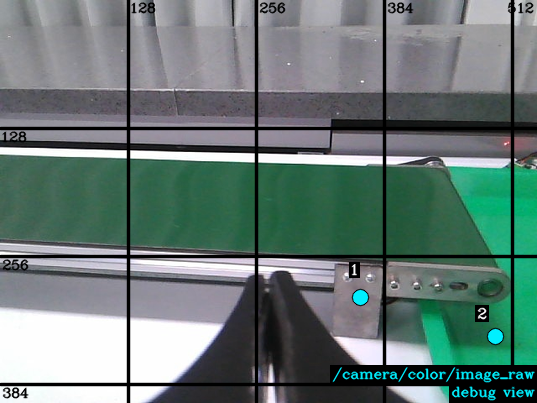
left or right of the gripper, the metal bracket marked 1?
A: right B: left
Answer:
A
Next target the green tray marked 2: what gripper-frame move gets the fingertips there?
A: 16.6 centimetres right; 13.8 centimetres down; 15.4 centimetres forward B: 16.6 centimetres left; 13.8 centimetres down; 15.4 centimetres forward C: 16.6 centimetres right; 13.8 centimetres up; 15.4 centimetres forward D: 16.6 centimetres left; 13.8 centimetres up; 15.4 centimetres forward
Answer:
A
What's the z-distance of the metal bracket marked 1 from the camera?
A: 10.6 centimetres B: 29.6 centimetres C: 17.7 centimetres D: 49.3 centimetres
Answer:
B
